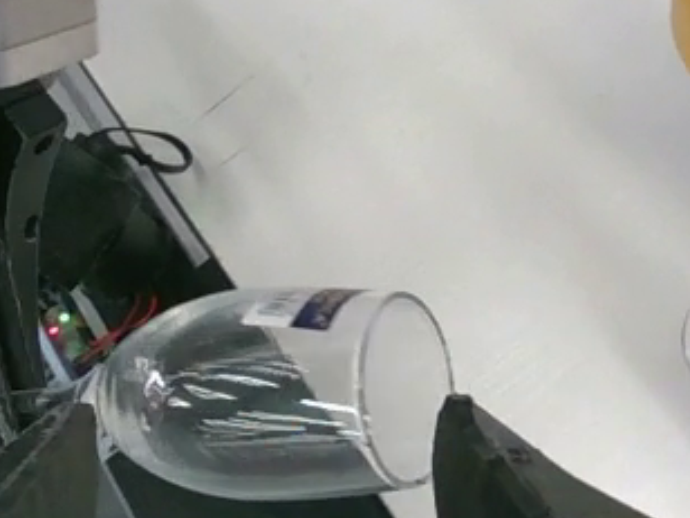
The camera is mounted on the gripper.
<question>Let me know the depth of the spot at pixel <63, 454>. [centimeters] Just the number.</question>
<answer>11.8</answer>
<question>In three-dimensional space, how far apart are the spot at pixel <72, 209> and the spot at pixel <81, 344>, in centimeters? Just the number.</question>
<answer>15.1</answer>
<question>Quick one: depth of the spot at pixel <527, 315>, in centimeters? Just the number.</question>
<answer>54.3</answer>
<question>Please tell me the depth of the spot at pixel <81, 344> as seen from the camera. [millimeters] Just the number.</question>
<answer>621</answer>
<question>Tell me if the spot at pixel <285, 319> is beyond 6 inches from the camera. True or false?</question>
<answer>True</answer>
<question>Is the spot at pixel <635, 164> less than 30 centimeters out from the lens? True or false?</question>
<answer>False</answer>
